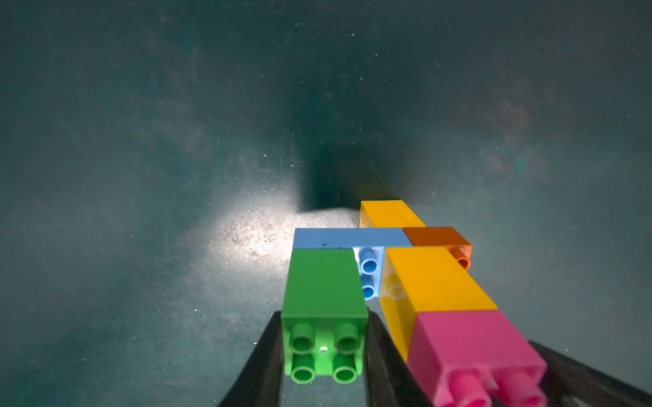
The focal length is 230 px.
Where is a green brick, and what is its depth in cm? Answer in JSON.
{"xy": [324, 315], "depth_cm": 8.0}
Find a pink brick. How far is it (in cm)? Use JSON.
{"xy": [472, 358], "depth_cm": 7.0}
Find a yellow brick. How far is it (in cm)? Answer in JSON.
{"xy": [426, 282], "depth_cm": 9.6}
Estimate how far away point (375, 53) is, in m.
0.133
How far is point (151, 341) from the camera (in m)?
0.192
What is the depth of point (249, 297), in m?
0.185
